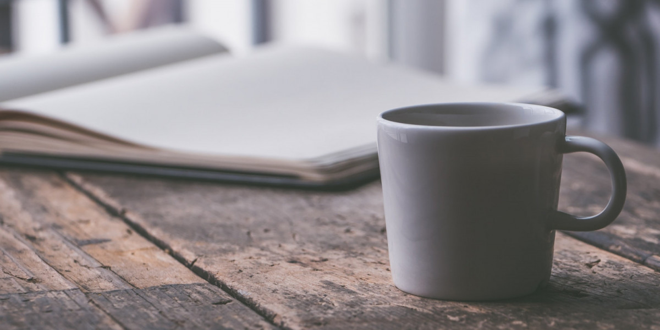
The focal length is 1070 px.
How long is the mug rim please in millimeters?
86 mm
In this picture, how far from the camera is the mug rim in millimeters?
465 mm
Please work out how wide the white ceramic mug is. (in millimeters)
91 mm
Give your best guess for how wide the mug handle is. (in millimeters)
35 mm
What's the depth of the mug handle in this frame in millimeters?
485 mm
